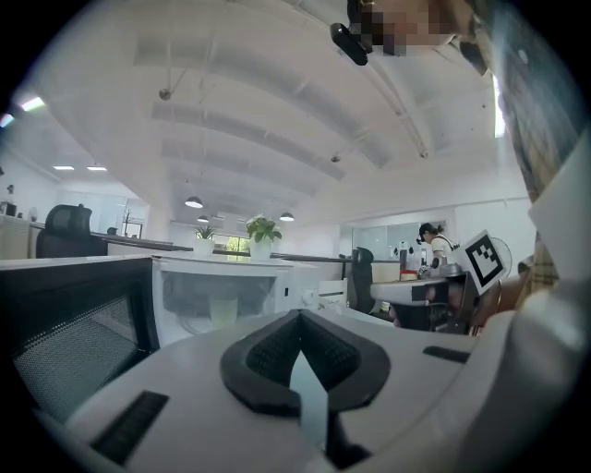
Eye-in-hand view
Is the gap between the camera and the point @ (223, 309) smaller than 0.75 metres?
Yep
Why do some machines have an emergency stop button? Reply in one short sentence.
It lets someone halt the machine quickly if something goes wrong.
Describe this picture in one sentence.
A fisheye view over a black-jawed gripper shows a bright office with a white appliance with a clear front, potted plants, office chairs, a person in the background and another person close by at the right.
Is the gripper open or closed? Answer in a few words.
Partly open, with a narrow gap.
